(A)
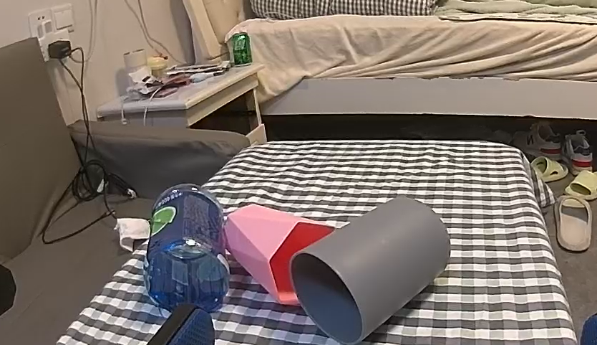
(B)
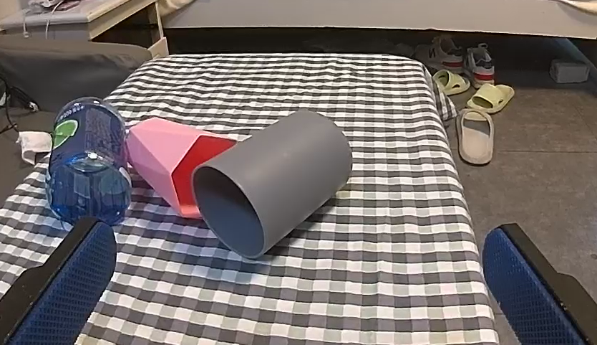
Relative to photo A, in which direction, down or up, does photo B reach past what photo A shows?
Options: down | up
down
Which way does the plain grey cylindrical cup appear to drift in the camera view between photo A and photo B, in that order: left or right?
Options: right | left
left
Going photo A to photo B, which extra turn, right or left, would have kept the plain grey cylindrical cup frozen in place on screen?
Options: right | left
left
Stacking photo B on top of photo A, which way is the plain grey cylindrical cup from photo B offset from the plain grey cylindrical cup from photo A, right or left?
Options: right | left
left
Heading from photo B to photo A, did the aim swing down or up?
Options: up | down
up
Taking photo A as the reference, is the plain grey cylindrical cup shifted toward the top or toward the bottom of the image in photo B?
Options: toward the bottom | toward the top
toward the top
